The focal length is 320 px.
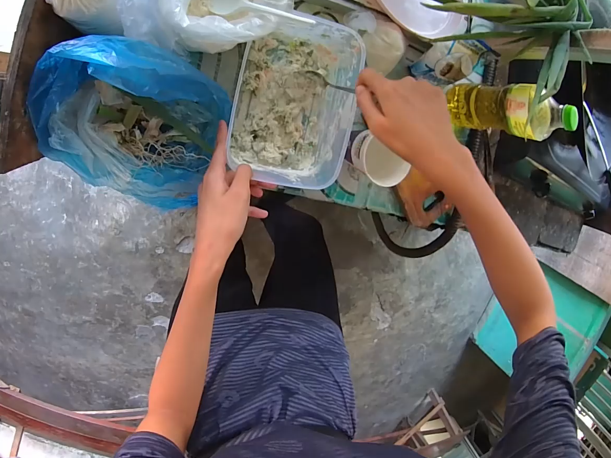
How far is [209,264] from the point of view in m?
0.30

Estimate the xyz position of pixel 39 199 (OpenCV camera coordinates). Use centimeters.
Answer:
(-110.0, -9.8, 100.4)

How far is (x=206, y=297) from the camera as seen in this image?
1.001 feet

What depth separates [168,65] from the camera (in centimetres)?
23.8

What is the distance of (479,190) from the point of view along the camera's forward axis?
10.80 inches

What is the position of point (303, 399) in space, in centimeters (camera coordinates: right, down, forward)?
(0.6, 23.1, 39.5)

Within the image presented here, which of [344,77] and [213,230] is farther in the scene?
[344,77]

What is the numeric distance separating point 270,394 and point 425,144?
0.34 m

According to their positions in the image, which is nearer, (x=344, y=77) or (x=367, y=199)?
(x=344, y=77)

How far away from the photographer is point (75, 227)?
3.605ft

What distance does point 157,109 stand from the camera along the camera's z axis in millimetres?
325

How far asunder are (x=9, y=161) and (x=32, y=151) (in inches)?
1.76

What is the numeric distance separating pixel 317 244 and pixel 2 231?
1416 millimetres

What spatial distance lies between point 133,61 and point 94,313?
149.8 centimetres

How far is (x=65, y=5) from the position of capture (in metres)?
0.16

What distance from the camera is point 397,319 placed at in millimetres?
1945

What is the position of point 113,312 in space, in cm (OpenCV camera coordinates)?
(-89.6, 42.7, 130.8)

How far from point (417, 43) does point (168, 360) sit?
547 millimetres

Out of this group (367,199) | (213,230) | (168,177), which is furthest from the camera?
(367,199)

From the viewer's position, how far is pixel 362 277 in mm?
1634

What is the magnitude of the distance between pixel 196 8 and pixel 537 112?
20.12 inches

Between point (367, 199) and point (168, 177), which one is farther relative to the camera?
point (367, 199)

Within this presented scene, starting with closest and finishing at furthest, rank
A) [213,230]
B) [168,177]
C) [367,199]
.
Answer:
1. [213,230]
2. [168,177]
3. [367,199]
